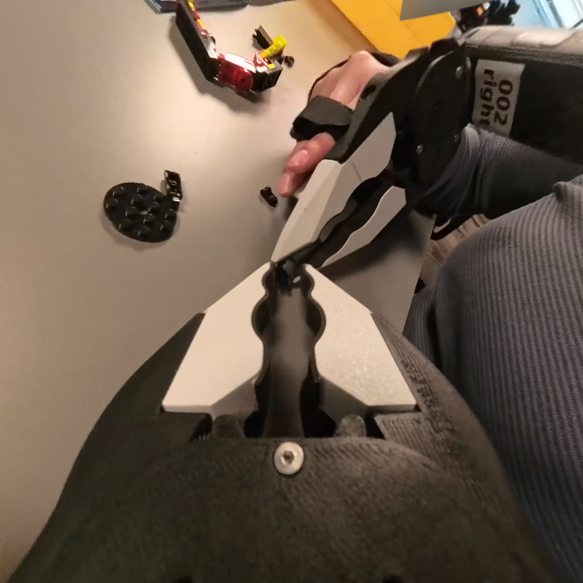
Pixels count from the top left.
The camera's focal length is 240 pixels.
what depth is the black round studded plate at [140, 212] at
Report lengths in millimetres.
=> 125 millimetres
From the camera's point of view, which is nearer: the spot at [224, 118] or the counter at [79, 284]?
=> The counter at [79, 284]
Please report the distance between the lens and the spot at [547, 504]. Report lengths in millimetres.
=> 138 millimetres
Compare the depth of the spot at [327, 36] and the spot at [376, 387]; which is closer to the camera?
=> The spot at [376, 387]
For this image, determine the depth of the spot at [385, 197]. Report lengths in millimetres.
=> 162 millimetres
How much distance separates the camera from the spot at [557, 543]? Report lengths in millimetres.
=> 133 millimetres
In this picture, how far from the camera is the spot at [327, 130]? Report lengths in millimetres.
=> 140 millimetres
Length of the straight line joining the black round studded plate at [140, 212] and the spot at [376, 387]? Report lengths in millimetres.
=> 133 millimetres
